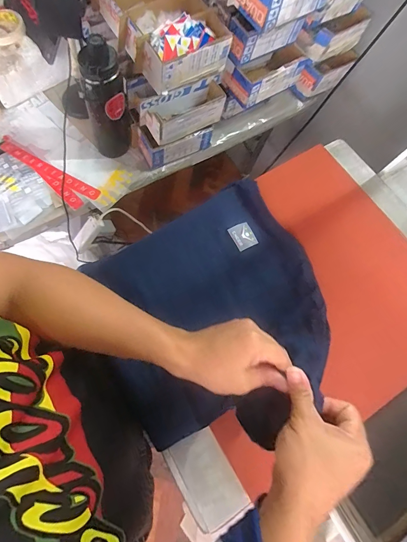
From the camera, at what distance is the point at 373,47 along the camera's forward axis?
0.726 metres

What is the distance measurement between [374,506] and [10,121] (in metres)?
1.062

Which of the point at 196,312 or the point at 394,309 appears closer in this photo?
the point at 196,312

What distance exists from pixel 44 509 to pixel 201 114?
24.87 inches

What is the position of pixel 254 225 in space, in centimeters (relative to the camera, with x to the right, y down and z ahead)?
(8.7, -8.2, 57.5)

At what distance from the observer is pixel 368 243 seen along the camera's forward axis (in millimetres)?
613

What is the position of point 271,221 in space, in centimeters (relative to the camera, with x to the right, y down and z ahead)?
(11.6, -9.0, 57.5)

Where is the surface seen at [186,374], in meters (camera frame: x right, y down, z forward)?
(-0.021, 0.109, 0.372)

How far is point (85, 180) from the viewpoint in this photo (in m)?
0.696

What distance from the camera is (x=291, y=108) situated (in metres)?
0.839

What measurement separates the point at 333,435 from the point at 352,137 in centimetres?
82.1

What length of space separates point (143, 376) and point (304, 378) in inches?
8.96

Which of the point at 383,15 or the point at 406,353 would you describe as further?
the point at 383,15

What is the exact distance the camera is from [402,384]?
551 mm

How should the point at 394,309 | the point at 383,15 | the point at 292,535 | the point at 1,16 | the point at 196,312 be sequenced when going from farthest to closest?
the point at 383,15 > the point at 1,16 > the point at 394,309 > the point at 196,312 > the point at 292,535

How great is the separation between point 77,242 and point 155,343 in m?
0.533

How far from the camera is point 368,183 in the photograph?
2.195 ft

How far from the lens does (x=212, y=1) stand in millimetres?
593

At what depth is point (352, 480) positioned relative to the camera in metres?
0.337

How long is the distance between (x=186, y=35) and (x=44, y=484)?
68.5cm

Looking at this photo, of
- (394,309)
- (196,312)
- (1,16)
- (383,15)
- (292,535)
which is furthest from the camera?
(383,15)

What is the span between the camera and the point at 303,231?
625 millimetres

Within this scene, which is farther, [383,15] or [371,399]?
[383,15]
